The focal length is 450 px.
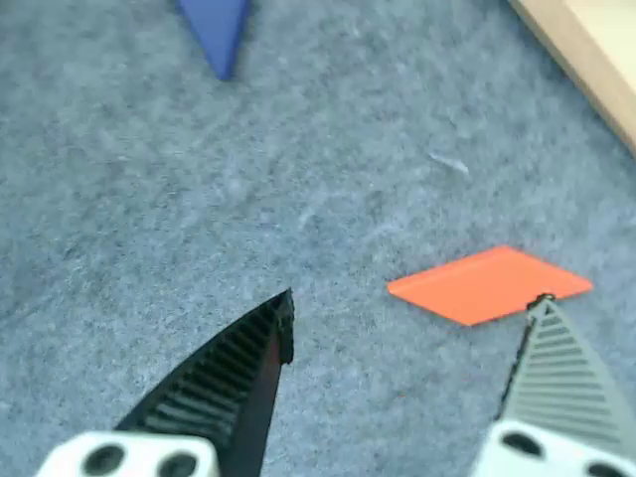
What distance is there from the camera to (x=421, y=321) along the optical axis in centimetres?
18.7

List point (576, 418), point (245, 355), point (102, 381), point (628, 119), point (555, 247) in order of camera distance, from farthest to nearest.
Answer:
point (102, 381), point (555, 247), point (628, 119), point (245, 355), point (576, 418)

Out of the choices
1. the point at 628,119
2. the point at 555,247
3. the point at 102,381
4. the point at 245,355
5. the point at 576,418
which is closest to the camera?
the point at 576,418

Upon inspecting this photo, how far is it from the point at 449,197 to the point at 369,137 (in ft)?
0.125

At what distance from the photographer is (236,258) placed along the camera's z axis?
0.611 ft

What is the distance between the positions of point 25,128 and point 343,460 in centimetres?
19.9

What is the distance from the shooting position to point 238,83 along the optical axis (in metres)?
0.166

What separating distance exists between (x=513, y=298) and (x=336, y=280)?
0.068 meters

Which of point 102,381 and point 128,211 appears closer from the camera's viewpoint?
point 128,211

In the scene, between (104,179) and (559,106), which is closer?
(559,106)

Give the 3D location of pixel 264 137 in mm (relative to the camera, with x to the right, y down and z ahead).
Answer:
(-20, -38, 170)

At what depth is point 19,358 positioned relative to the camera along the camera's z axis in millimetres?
213

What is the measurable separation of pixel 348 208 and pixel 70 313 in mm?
134

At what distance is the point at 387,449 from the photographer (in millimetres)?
209

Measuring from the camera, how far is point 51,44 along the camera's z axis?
0.168m

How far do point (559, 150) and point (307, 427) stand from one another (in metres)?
0.158

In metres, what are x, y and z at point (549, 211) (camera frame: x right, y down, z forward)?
(0.086, -0.010, 0.168)

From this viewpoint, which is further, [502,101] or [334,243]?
[334,243]

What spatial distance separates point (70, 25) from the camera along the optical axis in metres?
0.165

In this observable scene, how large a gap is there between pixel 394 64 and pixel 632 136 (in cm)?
8.4

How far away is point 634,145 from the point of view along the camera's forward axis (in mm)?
152

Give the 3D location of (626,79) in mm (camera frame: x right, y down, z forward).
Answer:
(105, -54, 152)

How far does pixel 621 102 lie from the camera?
5.94 inches
